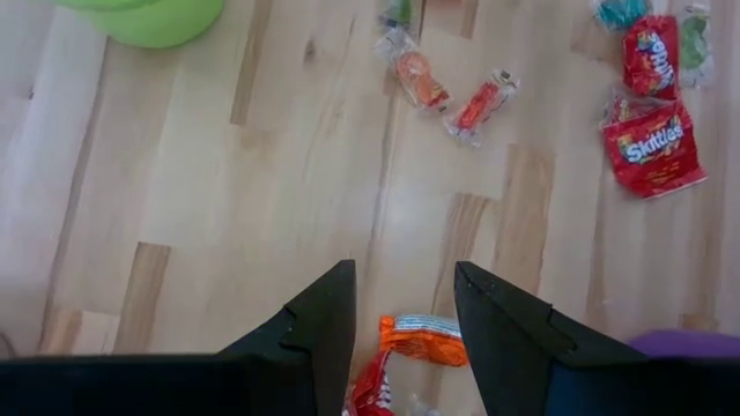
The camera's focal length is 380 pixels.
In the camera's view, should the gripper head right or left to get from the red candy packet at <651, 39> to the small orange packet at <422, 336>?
left
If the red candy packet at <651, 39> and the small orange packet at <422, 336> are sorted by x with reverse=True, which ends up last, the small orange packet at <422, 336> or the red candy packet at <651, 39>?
the small orange packet
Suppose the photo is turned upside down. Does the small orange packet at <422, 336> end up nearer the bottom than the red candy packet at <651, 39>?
no
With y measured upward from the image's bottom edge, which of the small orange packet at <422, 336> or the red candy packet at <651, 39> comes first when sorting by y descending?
the red candy packet
